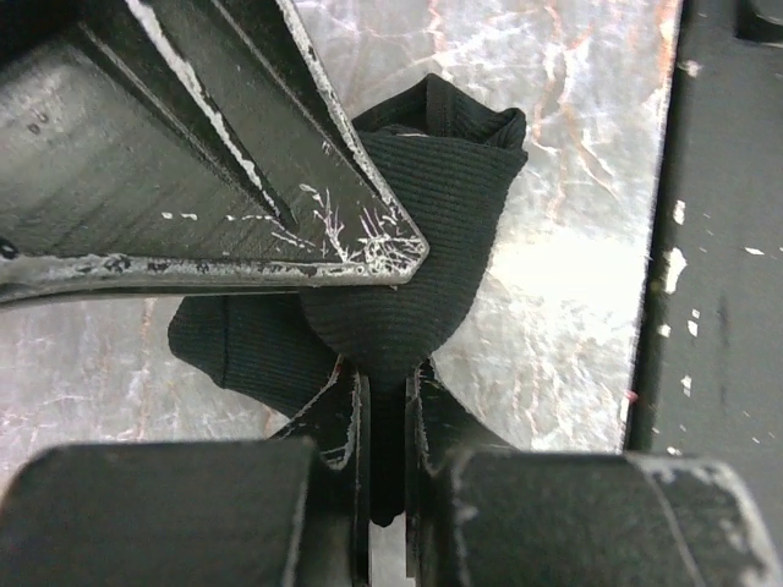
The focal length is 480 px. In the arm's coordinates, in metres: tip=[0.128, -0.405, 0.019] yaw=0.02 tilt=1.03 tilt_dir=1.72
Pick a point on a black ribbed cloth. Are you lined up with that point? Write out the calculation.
Black ribbed cloth: at (267, 347)
Spot straight below the gripper: (397, 355)
Offset right in the image ≈ -0.037 m
Offset up in the image ≈ 0.003 m
Image right, in the arm's axes = (cos(yaw), sin(yaw)) = (cos(0.02), sin(0.02)) = (1.000, 0.020)
Image up, in the arm's axes = (-sin(yaw), cos(yaw)) = (-0.020, 1.000)
Move = offset right × image right + offset up × image up = -0.037 × (1.000, 0.020) + 0.003 × (-0.020, 1.000) = (-0.037, 0.002) m
Goal = tip + move = (0.128, -0.405) + (-0.037, 0.002) = (0.091, -0.403) m
Length of the move = √((-0.037)² + 0.002²) = 0.037 m
Lined up (within 0.02 m)? 0.037 ≥ 0.02, so no
